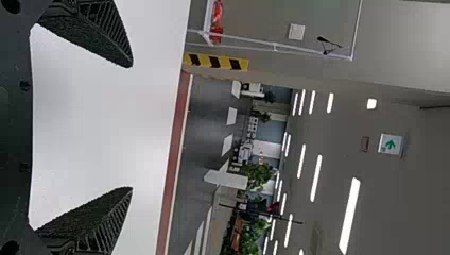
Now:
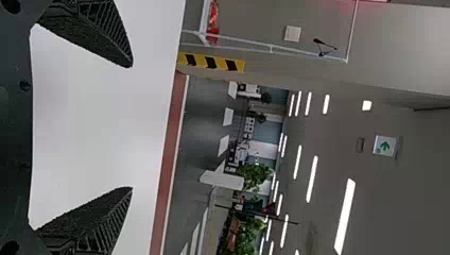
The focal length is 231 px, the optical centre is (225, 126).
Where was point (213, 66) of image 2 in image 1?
[217, 65]
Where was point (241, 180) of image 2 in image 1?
[245, 179]
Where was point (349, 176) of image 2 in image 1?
[354, 175]
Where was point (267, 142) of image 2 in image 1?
[271, 142]
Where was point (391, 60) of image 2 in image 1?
[396, 57]
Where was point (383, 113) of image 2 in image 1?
[389, 111]
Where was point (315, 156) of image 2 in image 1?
[319, 155]
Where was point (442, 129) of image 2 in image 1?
[449, 127]
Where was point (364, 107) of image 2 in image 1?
[369, 106]
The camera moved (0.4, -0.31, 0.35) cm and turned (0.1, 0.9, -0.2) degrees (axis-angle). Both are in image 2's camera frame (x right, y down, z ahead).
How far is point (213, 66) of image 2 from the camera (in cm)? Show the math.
Same point in image 1: (217, 65)
Lens distortion: small
With the camera's turn undone = (217, 65) rotated by (-0.1, -0.9, 0.2) degrees = (214, 65)
Parallax in x = 214 - 213 = 1 px, too small to triangulate
Depth: about 207.8 cm
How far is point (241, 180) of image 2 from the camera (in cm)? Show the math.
Same point in image 1: (245, 179)
Lens distortion: small
With the camera's turn undone = (245, 179) rotated by (-0.1, -0.9, 0.2) degrees = (241, 179)
Parallax in y = 179 - 180 = -1 px, too small to triangulate
Depth: about 492.2 cm
